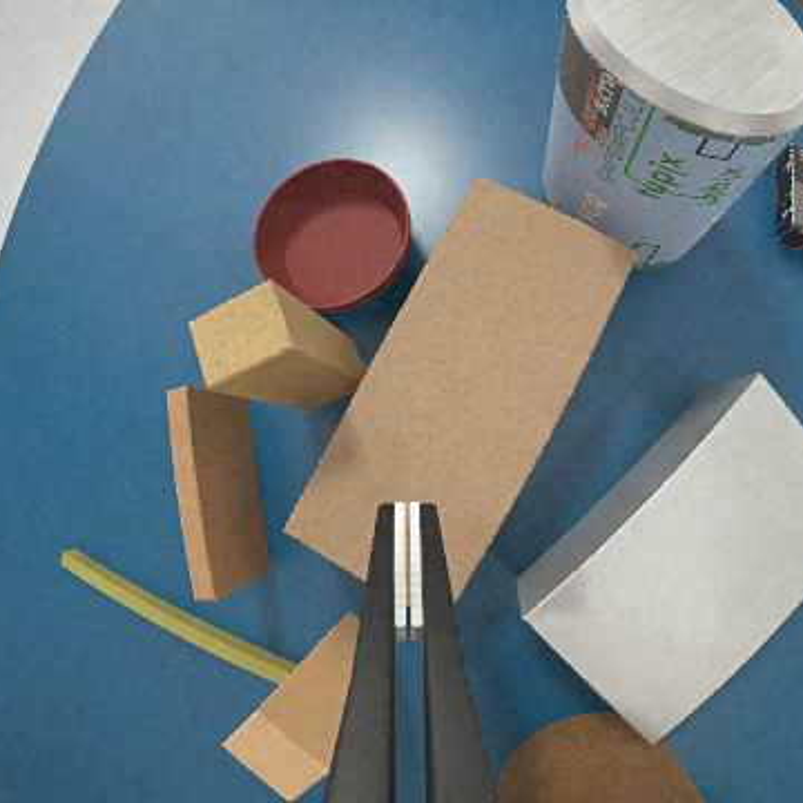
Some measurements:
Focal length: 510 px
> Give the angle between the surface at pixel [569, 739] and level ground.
About 88 deg
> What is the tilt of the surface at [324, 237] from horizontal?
About 0 deg
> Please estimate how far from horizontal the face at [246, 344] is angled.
About 0 deg
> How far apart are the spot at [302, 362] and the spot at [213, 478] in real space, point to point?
About 6.8cm
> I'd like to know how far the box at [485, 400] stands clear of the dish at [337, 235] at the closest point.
About 1.5cm
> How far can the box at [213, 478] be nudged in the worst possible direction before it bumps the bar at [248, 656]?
About 3.5cm
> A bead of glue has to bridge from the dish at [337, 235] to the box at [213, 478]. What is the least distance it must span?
About 4.4cm
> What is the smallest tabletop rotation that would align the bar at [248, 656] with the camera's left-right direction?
About 17 deg
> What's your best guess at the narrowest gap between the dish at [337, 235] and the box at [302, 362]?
About 0.8cm
